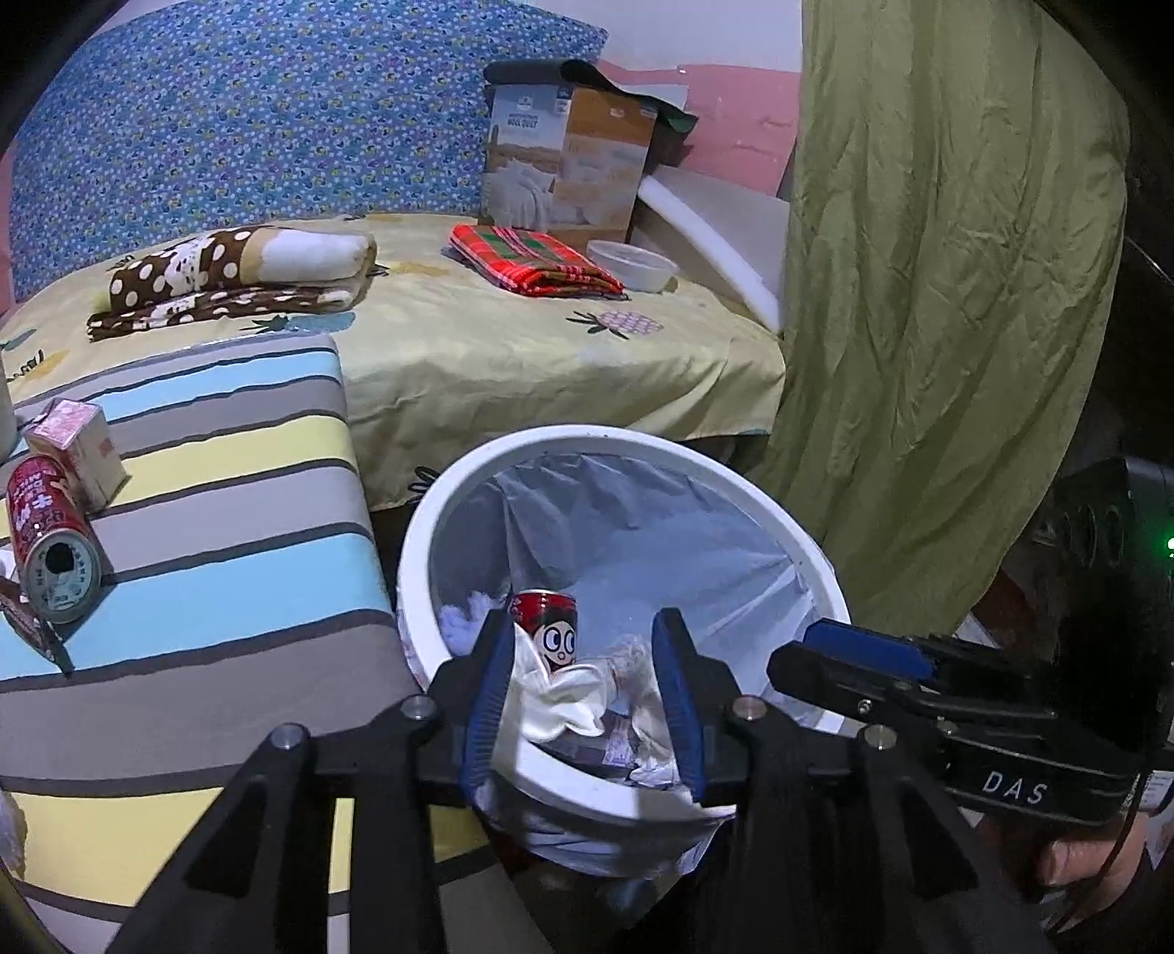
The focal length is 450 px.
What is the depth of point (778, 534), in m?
0.279
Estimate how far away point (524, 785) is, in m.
0.133
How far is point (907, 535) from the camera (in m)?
0.770
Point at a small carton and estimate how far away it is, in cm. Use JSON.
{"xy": [564, 157], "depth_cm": 85.5}
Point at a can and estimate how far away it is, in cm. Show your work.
Location: (548, 614)
Edges: (529, 589), (574, 651)
Apparent size = √((574 - 529)² + (651 - 589)²) = 77 px
Real size ≈ 5.5 cm
Depth = focal length · real size / apparent size = 450 · 5.5 / 77 = 32.1 cm
